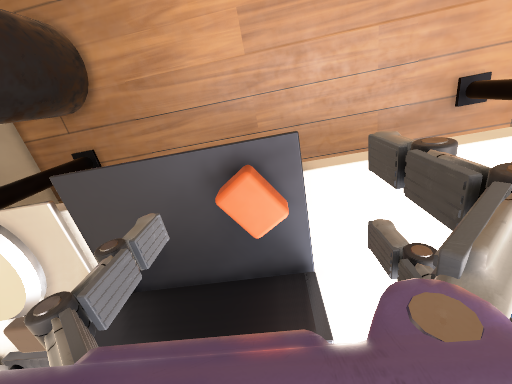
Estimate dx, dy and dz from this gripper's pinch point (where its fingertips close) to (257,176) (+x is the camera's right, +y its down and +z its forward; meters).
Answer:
(-0.002, -0.026, 0.066)

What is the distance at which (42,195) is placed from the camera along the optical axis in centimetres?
104.3

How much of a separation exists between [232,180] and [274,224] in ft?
0.186

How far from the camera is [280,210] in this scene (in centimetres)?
21.3

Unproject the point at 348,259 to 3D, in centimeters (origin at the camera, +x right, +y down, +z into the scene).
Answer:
(10.8, 7.9, 27.1)

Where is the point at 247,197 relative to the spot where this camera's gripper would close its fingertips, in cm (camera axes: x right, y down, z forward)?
(-1.1, -0.7, 6.2)

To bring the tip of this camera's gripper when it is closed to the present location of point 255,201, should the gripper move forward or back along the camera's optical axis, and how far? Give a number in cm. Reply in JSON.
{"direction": "forward", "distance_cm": 6.3}

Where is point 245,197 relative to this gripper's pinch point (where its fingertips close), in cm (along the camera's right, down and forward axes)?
(-1.3, -0.7, 6.2)

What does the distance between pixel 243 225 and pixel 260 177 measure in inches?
1.89

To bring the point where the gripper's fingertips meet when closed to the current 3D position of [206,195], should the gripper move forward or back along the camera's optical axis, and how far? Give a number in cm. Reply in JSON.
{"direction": "forward", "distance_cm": 9.6}

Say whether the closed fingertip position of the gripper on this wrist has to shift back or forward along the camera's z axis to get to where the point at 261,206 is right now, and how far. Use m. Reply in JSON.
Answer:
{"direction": "forward", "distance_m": 0.065}

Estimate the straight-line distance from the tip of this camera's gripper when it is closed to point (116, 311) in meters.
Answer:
0.088

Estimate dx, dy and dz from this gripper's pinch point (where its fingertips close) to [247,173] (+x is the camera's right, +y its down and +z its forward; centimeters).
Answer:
(-1.1, -2.8, 5.6)

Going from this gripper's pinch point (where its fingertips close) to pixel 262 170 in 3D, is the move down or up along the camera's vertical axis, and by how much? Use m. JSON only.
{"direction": "up", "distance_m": 0.033}

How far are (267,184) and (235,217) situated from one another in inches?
1.70

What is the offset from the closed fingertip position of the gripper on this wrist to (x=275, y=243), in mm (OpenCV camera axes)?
(19, 46, 116)

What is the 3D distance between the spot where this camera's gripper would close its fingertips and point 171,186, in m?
0.131

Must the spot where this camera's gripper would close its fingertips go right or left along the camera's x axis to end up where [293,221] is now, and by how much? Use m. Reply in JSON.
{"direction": "right", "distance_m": 0.037}

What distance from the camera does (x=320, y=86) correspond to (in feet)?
2.846

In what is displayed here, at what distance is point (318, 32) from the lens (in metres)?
0.801
